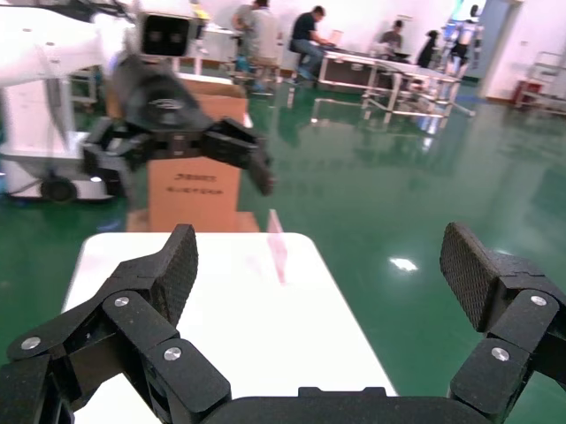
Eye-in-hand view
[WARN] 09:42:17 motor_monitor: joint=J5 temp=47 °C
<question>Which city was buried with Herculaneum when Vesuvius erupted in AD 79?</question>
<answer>Pompeii was buried in that eruption.</answer>
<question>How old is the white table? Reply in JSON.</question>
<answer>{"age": null, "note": "can't tell from the photo"}</answer>
<question>camera to the point at (63,193) distance pls</question>
<answer>229.0 cm</answer>
<question>Looking from the camera, how much further away is the point at (24,174) than the table near (210,317)?</question>
<answer>144.0 cm</answer>
<question>Tell me how far into the scene the point at (215,259) sits, measured from the camera.</question>
<answer>94.6 cm</answer>
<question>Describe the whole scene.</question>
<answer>A black two-fingered gripper is open above a white tabletop in a large room with a shiny green floor. Another robot arm, white with a dark gripper, is at the upper left in front of brown cardboard. People and work tables are visible in the background.</answer>
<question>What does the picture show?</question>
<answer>It shows a robot gripper's view of a white table, with another robot arm and people in a green-floored workspace.</answer>
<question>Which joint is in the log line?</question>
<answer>Joint J5</answer>
<question>Say which is more distant from the camera: the point at (51,124) or the point at (242,340).</question>
<answer>The point at (51,124)</answer>
